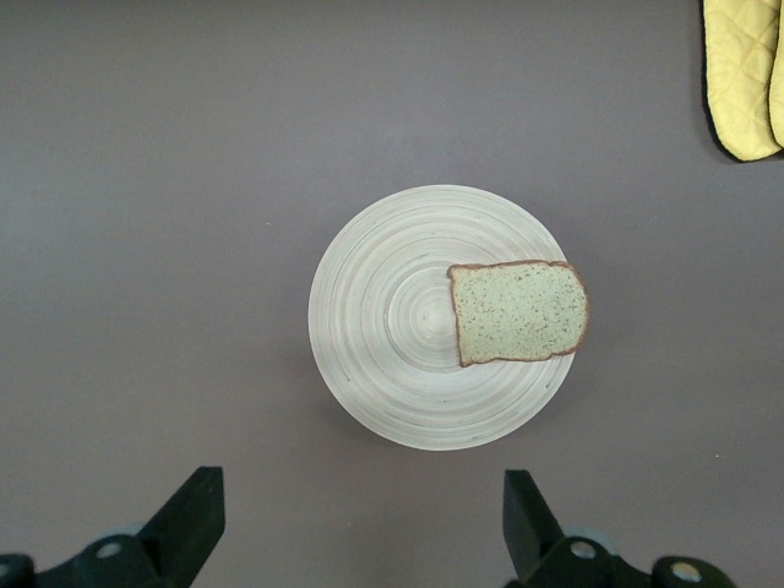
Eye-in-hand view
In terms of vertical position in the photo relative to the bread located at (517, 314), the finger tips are further down.
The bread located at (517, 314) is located 353mm from the end effector's fingertips.
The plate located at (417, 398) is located 375mm from the end effector's fingertips.
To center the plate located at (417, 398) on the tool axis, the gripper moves 34mm to the right and 82mm down.
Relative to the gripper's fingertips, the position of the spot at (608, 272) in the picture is higher.
